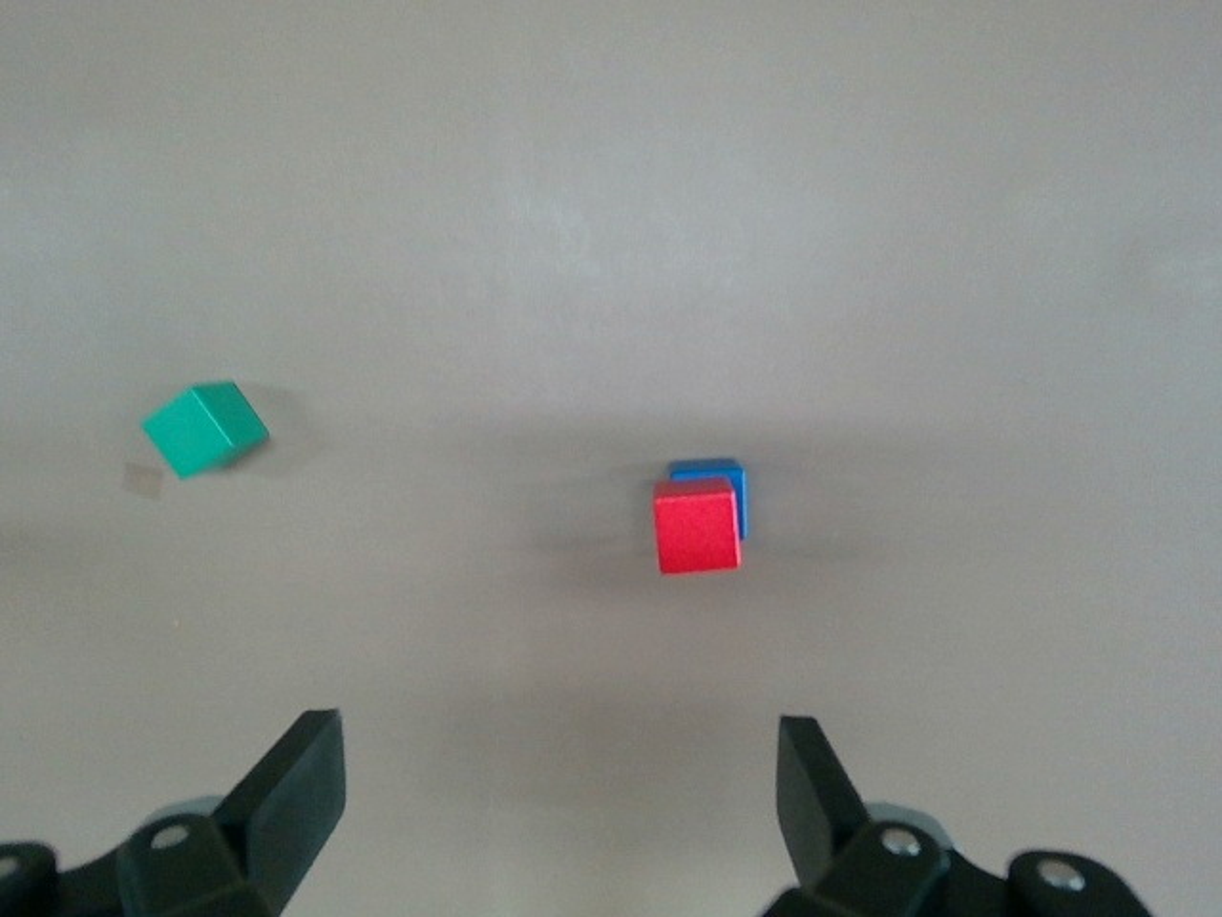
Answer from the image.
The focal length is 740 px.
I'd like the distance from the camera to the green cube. 502 mm
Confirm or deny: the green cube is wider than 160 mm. no
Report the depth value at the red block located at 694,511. 446 mm
